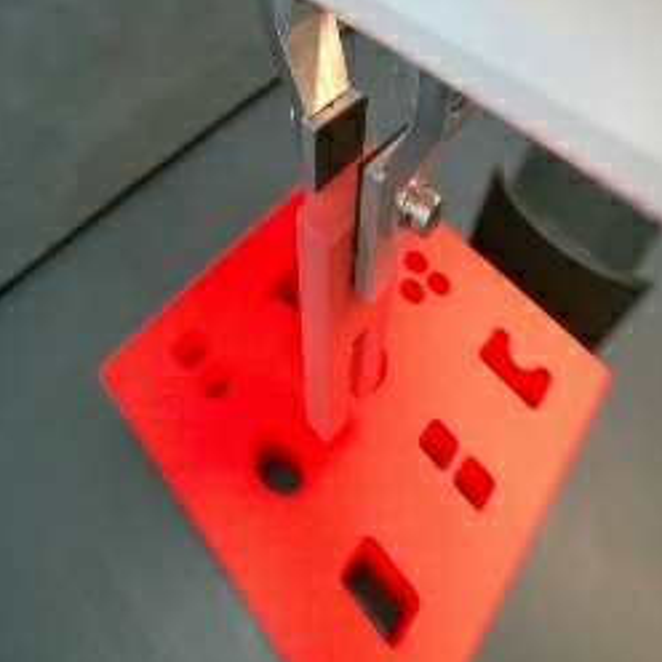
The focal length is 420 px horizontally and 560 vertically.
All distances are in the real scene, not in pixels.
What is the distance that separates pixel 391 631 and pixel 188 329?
7.20 inches

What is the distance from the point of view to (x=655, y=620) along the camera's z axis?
25.3 centimetres

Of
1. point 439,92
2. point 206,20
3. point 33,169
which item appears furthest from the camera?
point 206,20

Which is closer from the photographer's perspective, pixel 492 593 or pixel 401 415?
pixel 492 593

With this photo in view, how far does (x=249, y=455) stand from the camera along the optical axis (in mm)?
236

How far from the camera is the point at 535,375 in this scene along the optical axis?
0.886ft

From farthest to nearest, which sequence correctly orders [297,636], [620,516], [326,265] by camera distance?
[620,516], [297,636], [326,265]

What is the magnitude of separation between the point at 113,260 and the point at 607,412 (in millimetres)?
399

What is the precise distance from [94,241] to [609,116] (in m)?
0.382

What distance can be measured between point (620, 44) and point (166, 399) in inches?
9.39

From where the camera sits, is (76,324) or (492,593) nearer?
(492,593)

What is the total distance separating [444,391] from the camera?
0.842 feet

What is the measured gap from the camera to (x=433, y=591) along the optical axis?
8.26 inches

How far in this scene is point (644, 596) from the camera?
258 millimetres

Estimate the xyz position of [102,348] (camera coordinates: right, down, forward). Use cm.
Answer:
(-17.3, 1.0, 31.2)

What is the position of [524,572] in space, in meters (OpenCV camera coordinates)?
(0.122, 0.114, 0.262)

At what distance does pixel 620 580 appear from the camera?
10.28 inches

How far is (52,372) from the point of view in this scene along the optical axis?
303 mm

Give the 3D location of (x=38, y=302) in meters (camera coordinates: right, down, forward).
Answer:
(-0.232, -0.017, 0.326)

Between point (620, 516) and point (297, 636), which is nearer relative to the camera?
point (297, 636)

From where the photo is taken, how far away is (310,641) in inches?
7.79

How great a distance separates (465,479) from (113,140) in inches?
13.82

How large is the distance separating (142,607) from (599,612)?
276 mm
